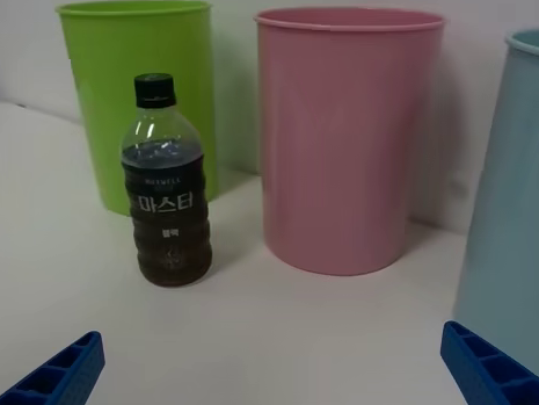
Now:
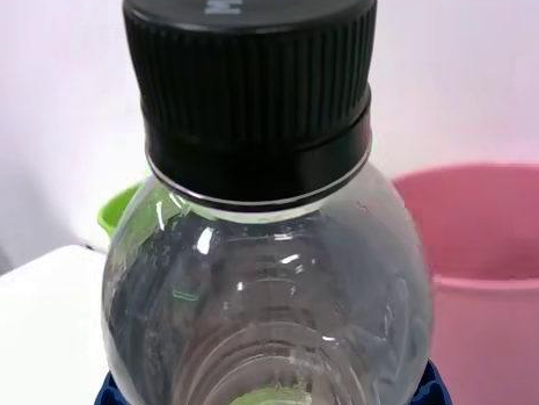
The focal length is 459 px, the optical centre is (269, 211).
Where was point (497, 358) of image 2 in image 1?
[337, 90]
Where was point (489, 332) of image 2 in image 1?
[333, 68]
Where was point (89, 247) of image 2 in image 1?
[19, 105]
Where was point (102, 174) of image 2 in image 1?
[43, 24]
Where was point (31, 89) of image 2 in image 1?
out of view
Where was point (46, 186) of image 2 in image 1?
out of view
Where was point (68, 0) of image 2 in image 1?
out of view
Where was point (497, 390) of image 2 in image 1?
[336, 118]
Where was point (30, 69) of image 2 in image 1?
out of view
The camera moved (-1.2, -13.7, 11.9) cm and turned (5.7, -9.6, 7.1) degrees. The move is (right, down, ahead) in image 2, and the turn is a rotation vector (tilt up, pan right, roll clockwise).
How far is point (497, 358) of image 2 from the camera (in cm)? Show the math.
Match in image 1: (337, 90)
Lens distortion: small
With the camera's turn undone = (337, 90) rotated by (-5.7, 9.6, -7.1) degrees = (403, 122)
Disparity in y = 122 - 358 = -236 px
Pixels from centre = 122 - 211 = -89 px
Depth = (focal length · move down - pixels from centre · move ahead) / disparity = (459 · (-13.7) - (-89) · 11.9) / (-236) = (-6288.3 - (-1059.1)) / (-236) = -5229.2 / (-236) = 22.2 cm
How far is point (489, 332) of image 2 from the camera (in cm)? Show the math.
Match in image 1: (333, 68)
Lens distortion: small
With the camera's turn undone = (333, 68) rotated by (-5.7, 9.6, -7.1) degrees = (395, 101)
Disparity in y = 101 - 332 = -231 px
Pixels from centre = 101 - 211 = -110 px
Depth = (focal length · move down - pixels from centre · move ahead) / disparity = (459 · (-13.7) - (-110) · 11.9) / (-231) = (-6288.3 - (-1309)) / (-231) = -4979.3 / (-231) = 21.6 cm
